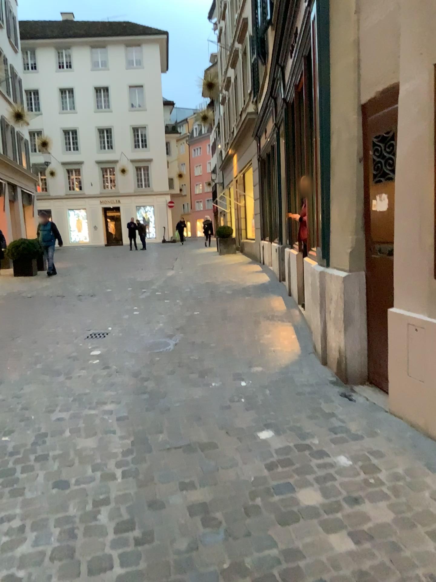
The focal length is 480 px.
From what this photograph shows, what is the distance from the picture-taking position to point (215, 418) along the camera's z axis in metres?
3.11

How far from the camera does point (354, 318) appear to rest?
344cm

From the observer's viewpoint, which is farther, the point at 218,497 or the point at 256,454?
the point at 256,454

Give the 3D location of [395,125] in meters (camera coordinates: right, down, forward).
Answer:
(1.06, -0.95, 2.88)

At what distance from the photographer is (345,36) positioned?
3.35 m

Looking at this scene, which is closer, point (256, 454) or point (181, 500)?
point (181, 500)

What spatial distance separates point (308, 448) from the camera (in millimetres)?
2598

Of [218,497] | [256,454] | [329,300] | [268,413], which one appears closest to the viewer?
[218,497]

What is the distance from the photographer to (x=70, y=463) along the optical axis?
2643 mm

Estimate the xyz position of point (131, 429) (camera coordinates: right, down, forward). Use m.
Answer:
(-0.54, 0.91, 3.04)

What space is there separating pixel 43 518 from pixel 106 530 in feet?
1.09

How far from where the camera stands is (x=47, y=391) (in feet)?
12.9

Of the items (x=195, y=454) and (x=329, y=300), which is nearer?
(x=195, y=454)

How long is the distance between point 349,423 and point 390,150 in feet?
5.57

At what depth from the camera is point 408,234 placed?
2605mm

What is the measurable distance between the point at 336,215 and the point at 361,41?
1.20 meters

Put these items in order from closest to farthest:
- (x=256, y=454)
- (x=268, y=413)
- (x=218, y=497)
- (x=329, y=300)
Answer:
1. (x=218, y=497)
2. (x=256, y=454)
3. (x=268, y=413)
4. (x=329, y=300)

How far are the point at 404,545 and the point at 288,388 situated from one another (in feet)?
5.88

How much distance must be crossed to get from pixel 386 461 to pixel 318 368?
164 centimetres

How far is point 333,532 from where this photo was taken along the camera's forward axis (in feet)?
6.23

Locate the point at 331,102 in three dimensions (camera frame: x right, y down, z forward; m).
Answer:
(0.84, -1.34, 3.56)

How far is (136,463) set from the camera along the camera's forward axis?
8.49 ft

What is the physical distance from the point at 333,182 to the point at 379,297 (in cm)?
100
